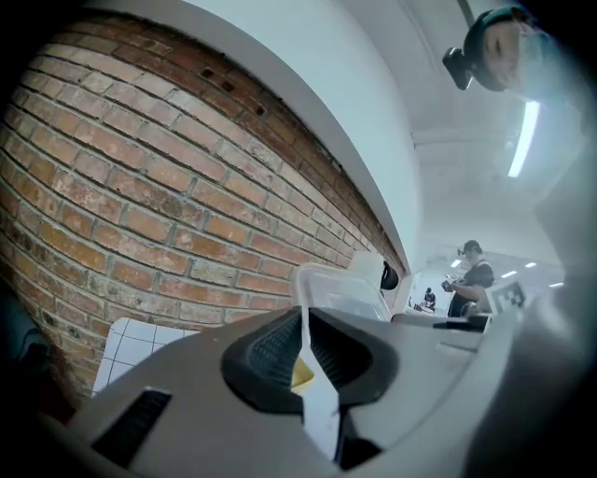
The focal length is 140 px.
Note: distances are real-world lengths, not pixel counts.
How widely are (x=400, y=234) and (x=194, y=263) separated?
1.24 meters

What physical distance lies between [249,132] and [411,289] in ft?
10.07

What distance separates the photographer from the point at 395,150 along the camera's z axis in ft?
2.35

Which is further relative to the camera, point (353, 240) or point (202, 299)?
point (353, 240)

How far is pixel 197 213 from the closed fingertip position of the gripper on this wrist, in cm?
31.9

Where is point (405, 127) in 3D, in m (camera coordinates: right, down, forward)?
(1.061, -1.128, 0.997)

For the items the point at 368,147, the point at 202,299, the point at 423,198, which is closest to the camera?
the point at 202,299

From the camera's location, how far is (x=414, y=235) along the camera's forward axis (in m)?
1.63

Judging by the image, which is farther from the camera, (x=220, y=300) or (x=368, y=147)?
(x=368, y=147)

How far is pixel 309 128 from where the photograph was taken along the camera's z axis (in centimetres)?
43.7

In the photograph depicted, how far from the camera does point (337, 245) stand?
2.125ft

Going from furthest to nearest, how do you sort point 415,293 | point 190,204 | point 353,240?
point 415,293 → point 353,240 → point 190,204

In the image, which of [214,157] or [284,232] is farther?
[284,232]

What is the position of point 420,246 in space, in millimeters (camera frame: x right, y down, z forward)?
(2401, 139, 2317)

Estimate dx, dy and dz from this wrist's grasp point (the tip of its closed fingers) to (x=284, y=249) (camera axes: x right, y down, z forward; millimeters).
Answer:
(-60, -18, 346)

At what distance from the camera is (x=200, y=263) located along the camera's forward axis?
0.30 metres

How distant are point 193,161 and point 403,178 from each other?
1246 millimetres

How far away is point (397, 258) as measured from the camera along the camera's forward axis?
5.229 ft

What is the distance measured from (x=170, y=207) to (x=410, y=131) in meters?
2.31

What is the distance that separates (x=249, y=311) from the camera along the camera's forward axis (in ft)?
1.31

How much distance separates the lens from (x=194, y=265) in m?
0.29

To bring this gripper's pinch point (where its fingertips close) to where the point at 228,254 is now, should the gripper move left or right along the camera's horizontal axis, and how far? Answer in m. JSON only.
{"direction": "left", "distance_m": 0.194}

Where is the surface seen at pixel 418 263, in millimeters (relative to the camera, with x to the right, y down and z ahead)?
(2278, 477, 2229)

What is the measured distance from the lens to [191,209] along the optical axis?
0.27m

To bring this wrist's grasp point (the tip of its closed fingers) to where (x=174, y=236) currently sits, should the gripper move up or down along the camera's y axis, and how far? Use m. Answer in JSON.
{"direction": "up", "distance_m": 0.059}

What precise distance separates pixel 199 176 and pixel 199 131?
4.61 inches

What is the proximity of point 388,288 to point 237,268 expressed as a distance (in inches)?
37.40
